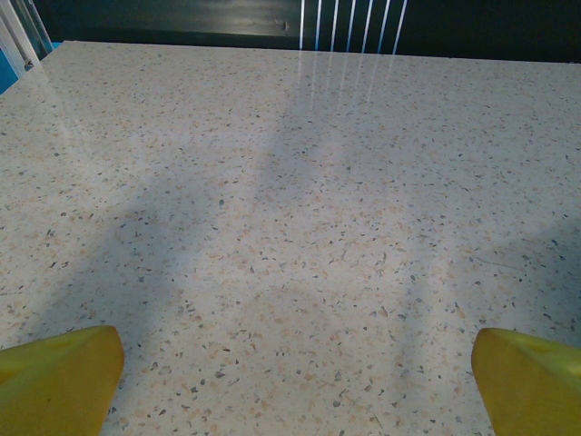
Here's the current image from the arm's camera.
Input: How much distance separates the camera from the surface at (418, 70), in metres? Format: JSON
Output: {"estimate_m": 0.376}
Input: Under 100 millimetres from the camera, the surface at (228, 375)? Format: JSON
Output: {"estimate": false}
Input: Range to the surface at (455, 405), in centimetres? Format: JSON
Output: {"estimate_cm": 15.3}
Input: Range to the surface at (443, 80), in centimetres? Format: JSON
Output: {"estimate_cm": 36.1}
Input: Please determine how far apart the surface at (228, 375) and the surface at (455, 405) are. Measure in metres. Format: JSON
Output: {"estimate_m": 0.101}
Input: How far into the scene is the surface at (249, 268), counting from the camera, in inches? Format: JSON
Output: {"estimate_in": 7.9}
